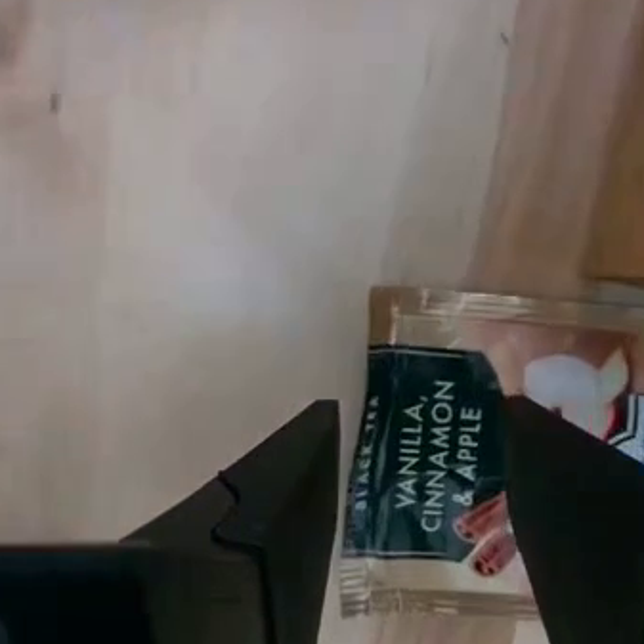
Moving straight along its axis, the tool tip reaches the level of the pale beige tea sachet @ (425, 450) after 0.01 metres.
